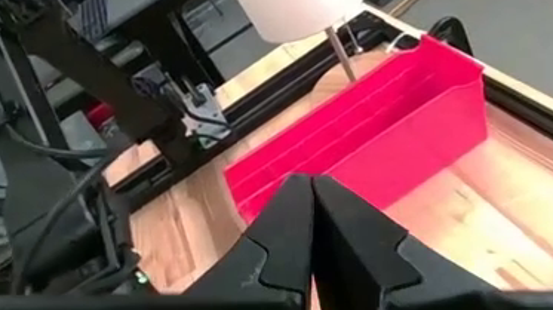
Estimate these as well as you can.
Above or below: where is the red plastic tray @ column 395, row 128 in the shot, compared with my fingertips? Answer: above
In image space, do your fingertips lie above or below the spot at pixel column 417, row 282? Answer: above
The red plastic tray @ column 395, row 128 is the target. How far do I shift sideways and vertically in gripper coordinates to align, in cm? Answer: 10.7 centimetres right, 12.1 centimetres down
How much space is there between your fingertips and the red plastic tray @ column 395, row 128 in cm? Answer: 37.5 centimetres
